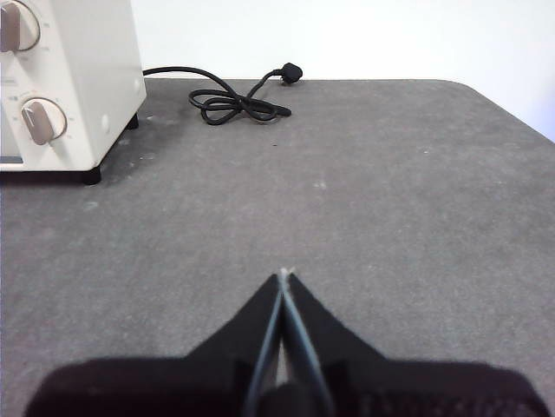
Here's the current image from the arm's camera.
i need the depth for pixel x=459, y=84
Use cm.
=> 74.7
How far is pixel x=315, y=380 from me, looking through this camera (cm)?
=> 7.8
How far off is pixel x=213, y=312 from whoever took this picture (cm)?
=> 27.0
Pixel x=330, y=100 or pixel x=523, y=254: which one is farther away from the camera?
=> pixel x=330, y=100
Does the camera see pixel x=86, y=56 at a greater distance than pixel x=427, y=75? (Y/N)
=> N
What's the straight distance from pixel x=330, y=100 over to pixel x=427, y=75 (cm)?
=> 22.8
